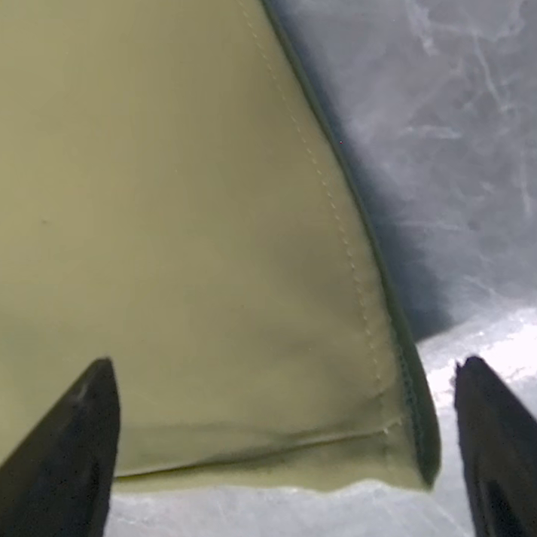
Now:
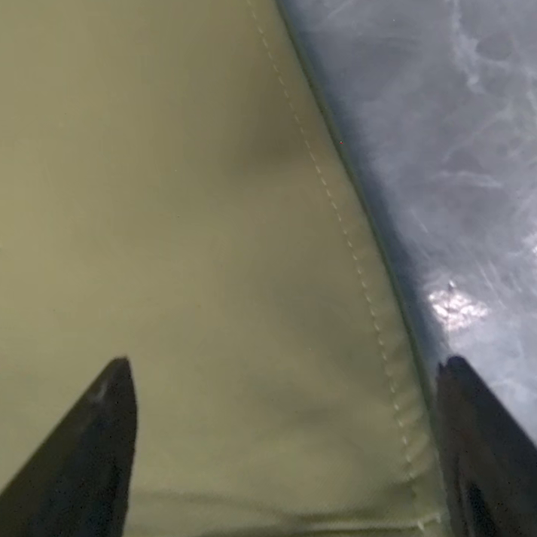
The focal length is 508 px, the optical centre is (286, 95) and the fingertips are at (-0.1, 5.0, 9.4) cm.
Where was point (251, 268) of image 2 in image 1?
[248, 224]
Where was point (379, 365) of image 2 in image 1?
[354, 298]
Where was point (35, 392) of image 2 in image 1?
[74, 343]
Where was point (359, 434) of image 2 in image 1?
[337, 359]
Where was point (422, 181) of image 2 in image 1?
[392, 138]
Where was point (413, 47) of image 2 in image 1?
[375, 19]
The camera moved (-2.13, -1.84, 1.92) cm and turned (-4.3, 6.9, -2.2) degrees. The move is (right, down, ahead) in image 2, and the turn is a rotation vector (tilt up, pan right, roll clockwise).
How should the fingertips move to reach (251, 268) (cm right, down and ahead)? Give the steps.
In image 1: (248, 224)
Lens distortion: small
With the camera's turn undone = (248, 224) rotated by (4.3, -6.9, 2.2) degrees = (182, 183)
Parallax in y = 183 - 268 = -85 px
Pixels from centre = 183 - 95 = 88 px
Depth = (focal length * move down - pixels from centre * move ahead) / parallax = (508 * (-1.84) - 88 * 1.92) / (-85) = (-934.72 - 168.96) / (-85) = -1103.68 / (-85) = 13.0 cm
Right of the camera ~ -0.9 cm
Down from the camera ~ 4.1 cm
Offset = (right, down, depth) - fingertips = (-0.9, 4.1, 13.0) - (-0.1, 5.0, 9.4) = (-0.8, -0.9, 3.6) cm
Is that point where the fingertips would close? no
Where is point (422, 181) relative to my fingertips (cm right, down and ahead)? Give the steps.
In image 1: (392, 138)
Lens distortion: small
With the camera's turn undone = (392, 138) rotated by (4.3, -6.9, 2.2) degrees = (328, 102)
Parallax in x = 328 - 422 = -94 px
Pixels from centre = 328 - 286 = 42 px
Depth = (focal length * move right - pixels from centre * move ahead) / parallax = (508 * (-2.13) - 42 * 1.92) / (-94) = (-1082.04 - 80.64) / (-94) = -1162.68 / (-94) = 12.4 cm
Right of the camera = (x - centre x) * depth / focal length = (422 - 286) * 12.4 / 508 = 3.3 cm
Down from the camera = (y - centre y) * depth / focal length = (181 - 95) * 12.4 / 508 = 2.1 cm
Offset = (right, down, depth) - fingertips = (3.3, 2.1, 12.4) - (-0.1, 5.0, 9.4) = (3.4, -2.9, 3.0) cm
Is that point where the fingertips would close? no
